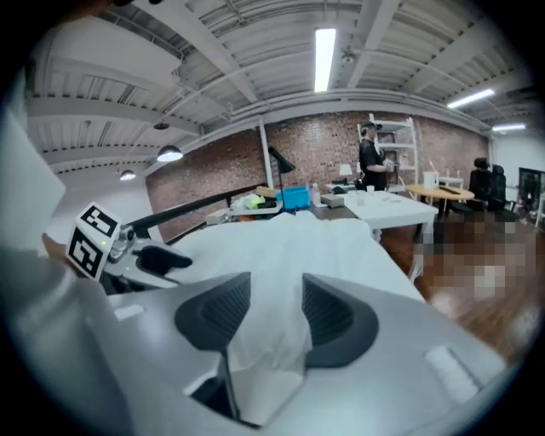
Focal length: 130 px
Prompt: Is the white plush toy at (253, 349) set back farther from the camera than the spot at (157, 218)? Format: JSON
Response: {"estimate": null}

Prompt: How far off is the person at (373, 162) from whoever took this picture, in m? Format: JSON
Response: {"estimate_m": 1.20}

